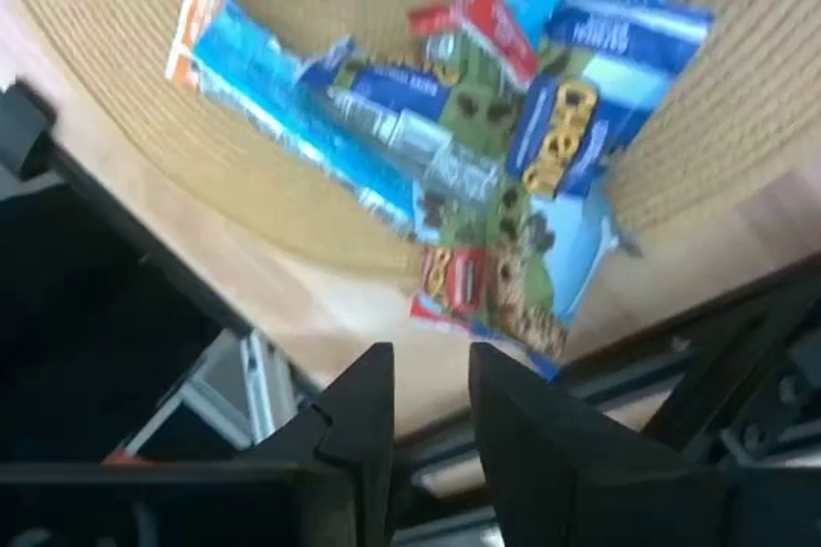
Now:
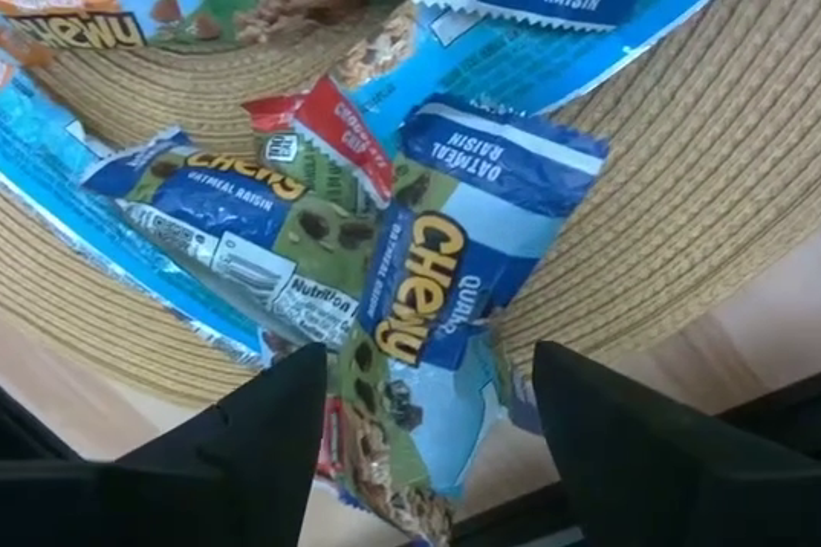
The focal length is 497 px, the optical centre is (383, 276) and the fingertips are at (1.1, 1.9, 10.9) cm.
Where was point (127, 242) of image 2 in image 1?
[317, 129]
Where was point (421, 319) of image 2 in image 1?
[559, 162]
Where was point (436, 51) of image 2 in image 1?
out of view
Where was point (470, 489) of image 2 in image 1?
[576, 326]
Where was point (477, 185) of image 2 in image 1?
[610, 54]
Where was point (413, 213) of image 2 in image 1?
[558, 80]
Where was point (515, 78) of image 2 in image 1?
out of view
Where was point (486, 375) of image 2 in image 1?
[604, 210]
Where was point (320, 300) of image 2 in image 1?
[469, 164]
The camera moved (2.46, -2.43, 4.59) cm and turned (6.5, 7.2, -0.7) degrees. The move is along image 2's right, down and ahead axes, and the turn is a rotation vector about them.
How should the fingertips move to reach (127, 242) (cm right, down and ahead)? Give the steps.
Match in image 1: (317, 129)
Lens distortion: small
Without the rotation = (317, 129) rotated by (-6.5, -7.2, 0.7) degrees = (256, 185)
Shift in x = 256 - 127 = 129 px
Pixels from centre = 256 - 383 = -127 px
Depth = (focal length * move right - pixels from centre * move ahead) / shift = (497 * 2.46 - (-127) * 4.59) / 129 = (1222.62 - (-582.93)) / 129 = 1805.55 / 129 = 14.0 cm
Right of the camera = (x - centre x) * depth / focal length = (127 - 383) * 14.0 / 497 = -7.2 cm
Down from the camera = (y - centre y) * depth / focal length = (242 - 276) * 14.0 / 497 = -1.0 cm
Offset = (right, down, depth) - fingertips = (-7.2, -1.0, 14.0) - (1.1, 1.9, 10.9) = (-8.3, -2.9, 3.1) cm
Is that point where the fingertips would close? no
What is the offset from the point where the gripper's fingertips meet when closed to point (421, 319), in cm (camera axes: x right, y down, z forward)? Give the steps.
Match in image 1: (559, 162)
Lens distortion: small
Without the rotation = (559, 162) rotated by (-6.5, -7.2, 0.7) degrees = (490, 225)
Shift in y = 225 - 319 = -94 px
Pixels from centre = 225 - 276 = -51 px
Depth = (focal length * move down - pixels from centre * move ahead) / shift = (497 * (-2.43) - (-51) * 4.59) / (-94) = (-1207.71 - (-234.09)) / (-94) = -973.62 / (-94) = 10.4 cm
Right of the camera = (x - centre x) * depth / focal length = (421 - 383) * 10.4 / 497 = 0.8 cm
Down from the camera = (y - centre y) * depth / focal length = (319 - 276) * 10.4 / 497 = 0.9 cm
Offset = (right, down, depth) - fingertips = (0.8, 0.9, 10.4) - (1.1, 1.9, 10.9) = (-0.3, -1.0, -0.5) cm
Is that point where the fingertips would close? maybe
